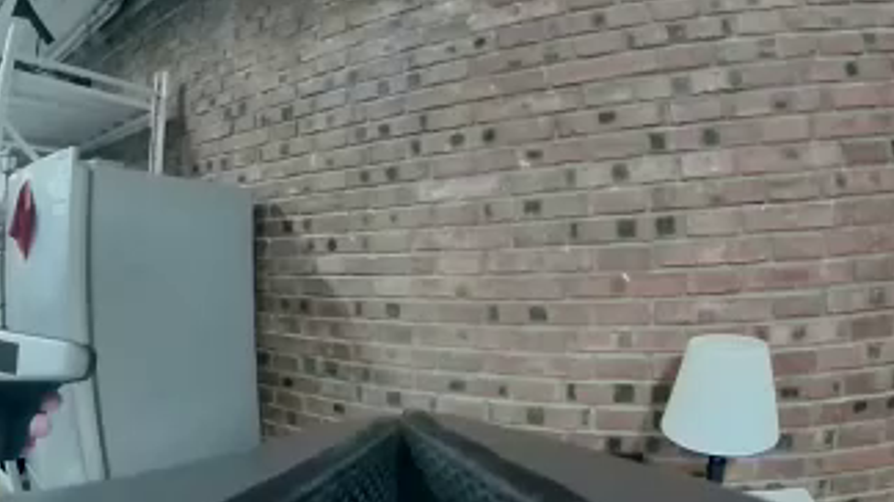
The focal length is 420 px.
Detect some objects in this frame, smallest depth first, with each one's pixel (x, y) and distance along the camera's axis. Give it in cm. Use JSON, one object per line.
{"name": "white table lamp", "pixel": [721, 406], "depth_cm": 55.9}
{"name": "gray refrigerator", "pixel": [147, 271], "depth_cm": 88.3}

